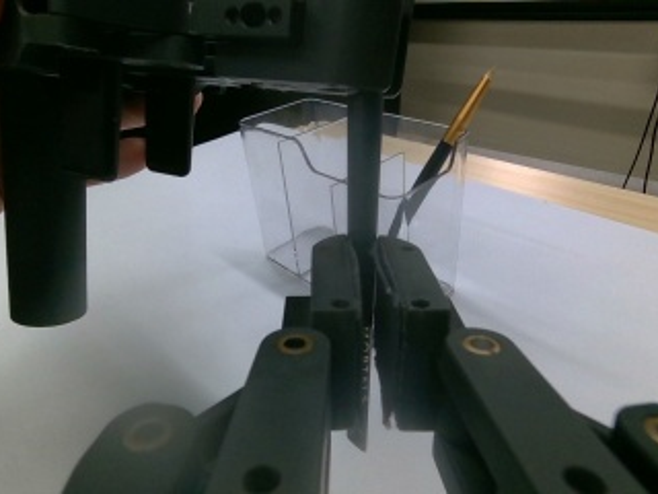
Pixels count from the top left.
Prompt: How far would I have to move to get from point [344, 198] to point [282, 38] in a straight line in inches? A rough figure will do. Digits only.
Response: 5

Prompt: what is distance of point [471, 128] to the camera
Report lengths in inches. A rough figure will do. Digits only.
Response: 61

Prompt: Where along the depth axis is point [344, 198], counting from the camera in inches? A rough figure will do. Digits only.
Response: 9

Prompt: What depth does the camera see point [110, 118] at in inches? A rough figure will do. Digits only.
Response: 4

Prompt: Point [397, 332] — depth in inches? A rough figure will do. Digits only.
Response: 3

Prompt: depth from camera for point [38, 340]
Report lengths in inches. A rough figure will do. Digits only.
Response: 11

Prompt: What distance is there between point [110, 118] and point [496, 433] in inches? A rough figure will do. Digits only.
Response: 4

Prompt: Let me know the depth of point [282, 38]. Report lengths in inches. A rough figure will do. Digits only.
Response: 4

